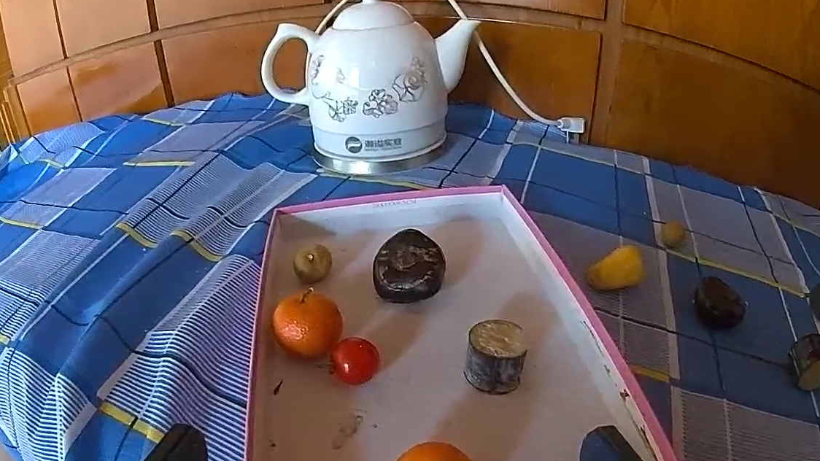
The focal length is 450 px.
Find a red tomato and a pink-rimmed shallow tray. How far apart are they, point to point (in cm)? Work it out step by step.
Red tomato: pixel (354, 360), depth ≈ 23.0 cm
Pink-rimmed shallow tray: pixel (608, 364), depth ≈ 21.9 cm
Gap in the image plane ≈ 13.5 cm
Depth gap = 23.0 - 21.9 = 1.1 cm
Distance = √(gap in the image plane² + depth gap²) = √(13.5² + 1.1²) = 13.5 cm
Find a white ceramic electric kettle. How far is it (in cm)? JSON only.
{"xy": [371, 94], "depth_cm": 39.3}
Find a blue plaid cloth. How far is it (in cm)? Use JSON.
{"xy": [90, 254], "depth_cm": 34.0}
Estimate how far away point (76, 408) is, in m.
0.218
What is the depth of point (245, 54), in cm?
63.6
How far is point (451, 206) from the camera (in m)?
0.356
